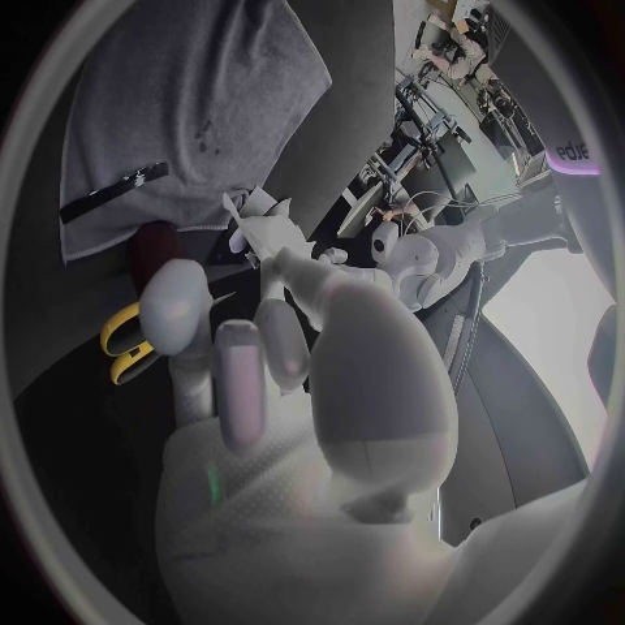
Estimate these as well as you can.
Pixel <371, 137> and pixel <263, 168>: which is further from the camera? pixel <371, 137>
Pixel <245, 199> or pixel <332, 186>: which one is nearer the camera? pixel <245, 199>
Which is nearer in depth, pixel <302, 121> or pixel <281, 166>? pixel <302, 121>
Estimate depth: pixel <285, 168>. approximately 31.3cm
Could you work out the distance between pixel <285, 168> and pixel <332, 186>? approximately 26.7cm
If you measured straight from pixel <371, 137> to pixel <281, 166> with a ruler, what would you get? approximately 35.9cm
